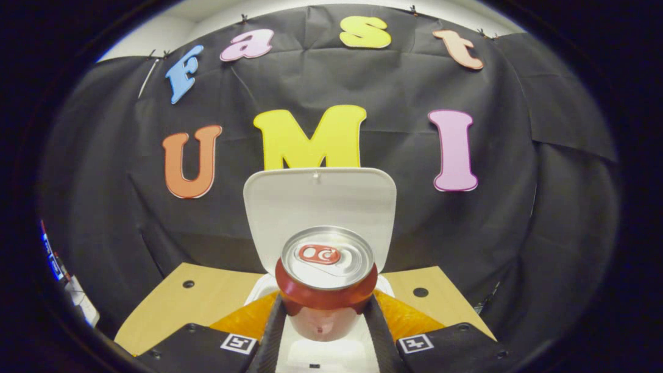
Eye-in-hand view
Farther one, the raised lid located at (x=319, y=207) or the pop can located at (x=327, y=272)? Use a full sentence.
Between the raised lid located at (x=319, y=207) and the pop can located at (x=327, y=272), the more distant from the lens is the raised lid.
The spot at (x=347, y=211) vs the spot at (x=188, y=241): is the first one farther from the camera?
No
dist the raised lid located at (x=319, y=207) to the pop can located at (x=327, y=272)? Use a full sentence.
Measured point to point, the raised lid located at (x=319, y=207) and the pop can located at (x=327, y=272) are 5.7 inches apart.
Checking: how far is the spot at (x=284, y=227) from my camera right now? Use a full sentence.
From the viewpoint of this photo, the spot at (x=284, y=227) is 9.5 inches away.
What's the depth of the spot at (x=341, y=198) in this frame? Use a full sentence.
In camera coordinates, the spot at (x=341, y=198) has a depth of 9.1 inches.
Please verify whether the lens is less than 40 inches from the spot at (x=387, y=74).
Yes
What's the spatial distance between the spot at (x=387, y=74) and the spot at (x=199, y=319)? Use a full sentence.
The segment joining the spot at (x=387, y=74) and the spot at (x=199, y=319) has a length of 42.0 inches.
Which object, the spot at (x=373, y=175) or the spot at (x=199, y=319), has more distance to the camera? Use a full sentence.
Depth comparison of the spot at (x=373, y=175) and the spot at (x=199, y=319): the farther is the spot at (x=199, y=319).
